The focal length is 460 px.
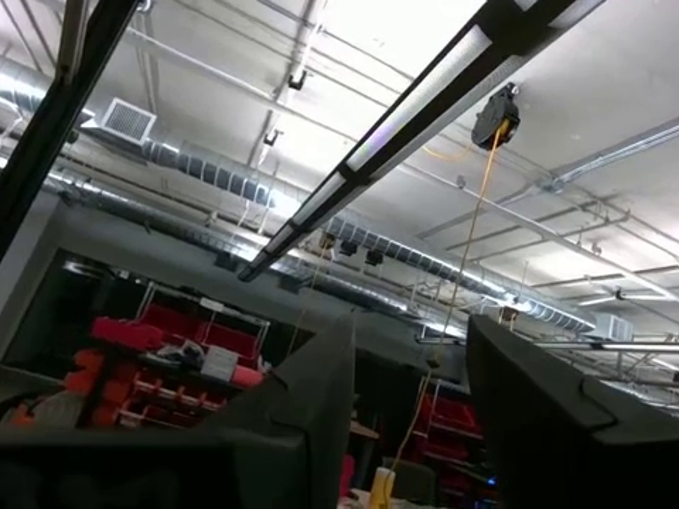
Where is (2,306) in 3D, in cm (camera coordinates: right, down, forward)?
(-357.1, 54.9, 500.9)

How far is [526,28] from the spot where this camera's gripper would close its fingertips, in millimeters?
1273

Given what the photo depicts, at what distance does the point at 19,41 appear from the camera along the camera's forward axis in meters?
3.457

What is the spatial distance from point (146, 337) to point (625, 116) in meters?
2.874

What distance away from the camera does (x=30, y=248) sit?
5.258m

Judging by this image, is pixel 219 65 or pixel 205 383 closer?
pixel 205 383

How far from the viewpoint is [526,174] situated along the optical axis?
10.760 ft

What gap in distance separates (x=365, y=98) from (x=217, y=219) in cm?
280.5

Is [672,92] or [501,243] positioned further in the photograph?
[501,243]

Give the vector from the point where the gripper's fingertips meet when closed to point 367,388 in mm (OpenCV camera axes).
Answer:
(298, 1480, 5006)

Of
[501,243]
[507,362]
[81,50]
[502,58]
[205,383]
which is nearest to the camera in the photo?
[507,362]

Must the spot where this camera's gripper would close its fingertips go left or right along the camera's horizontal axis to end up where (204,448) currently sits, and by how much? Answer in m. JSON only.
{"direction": "left", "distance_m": 0.027}

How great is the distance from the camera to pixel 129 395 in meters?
2.129

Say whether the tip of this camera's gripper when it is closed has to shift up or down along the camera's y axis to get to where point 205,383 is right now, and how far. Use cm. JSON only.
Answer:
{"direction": "down", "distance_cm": 56.7}

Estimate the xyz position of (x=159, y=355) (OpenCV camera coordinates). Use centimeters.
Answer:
(-82.3, 46.4, 213.3)

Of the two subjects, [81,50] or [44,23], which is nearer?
[81,50]

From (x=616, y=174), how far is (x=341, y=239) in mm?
2633

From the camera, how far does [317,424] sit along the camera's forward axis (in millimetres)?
63

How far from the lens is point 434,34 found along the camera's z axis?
7.665ft

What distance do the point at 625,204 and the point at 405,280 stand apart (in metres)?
2.716

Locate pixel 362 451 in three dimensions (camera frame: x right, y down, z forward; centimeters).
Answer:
(24.2, 201.1, 463.5)

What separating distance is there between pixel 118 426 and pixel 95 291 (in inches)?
140.01

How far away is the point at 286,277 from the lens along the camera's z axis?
5627 millimetres

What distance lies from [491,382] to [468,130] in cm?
313.3

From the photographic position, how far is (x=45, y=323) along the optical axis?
5042 mm

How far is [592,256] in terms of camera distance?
384.5 centimetres

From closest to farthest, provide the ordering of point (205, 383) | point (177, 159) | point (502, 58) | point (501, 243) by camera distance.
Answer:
1. point (502, 58)
2. point (205, 383)
3. point (177, 159)
4. point (501, 243)
